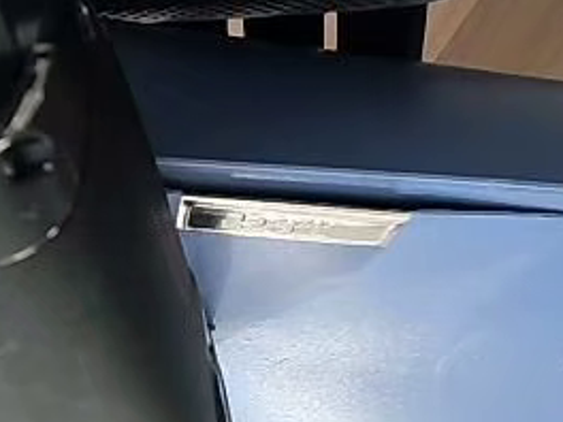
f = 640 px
Input: Give the depth of the point at (79, 367) relative to the camera.
Output: 2.5 in
Input: Need depth of the point at (355, 333) from the camera.
Output: 4.4 in
Input: How long would a straight line from the point at (79, 367) to the point at (470, 133) be?
Output: 2.5 in
